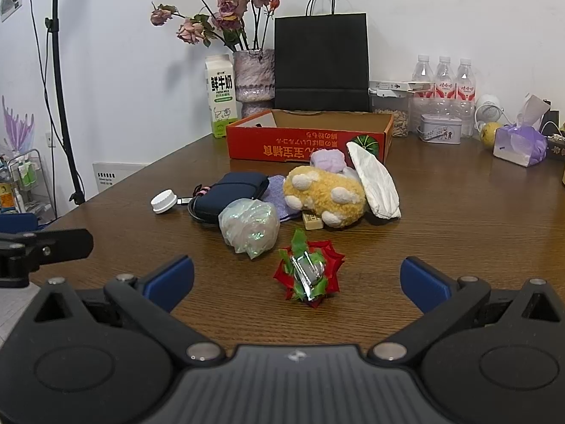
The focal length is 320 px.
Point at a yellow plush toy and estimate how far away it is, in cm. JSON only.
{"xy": [324, 196], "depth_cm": 36.5}
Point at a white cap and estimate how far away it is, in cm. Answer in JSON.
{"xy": [164, 202], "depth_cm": 42.8}
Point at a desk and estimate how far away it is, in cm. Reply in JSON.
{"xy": [467, 217], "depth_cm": 38.7}
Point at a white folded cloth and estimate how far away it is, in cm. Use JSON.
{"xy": [374, 183], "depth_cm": 39.0}
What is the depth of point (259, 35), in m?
0.894
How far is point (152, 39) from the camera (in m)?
0.988
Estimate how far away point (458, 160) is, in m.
0.616
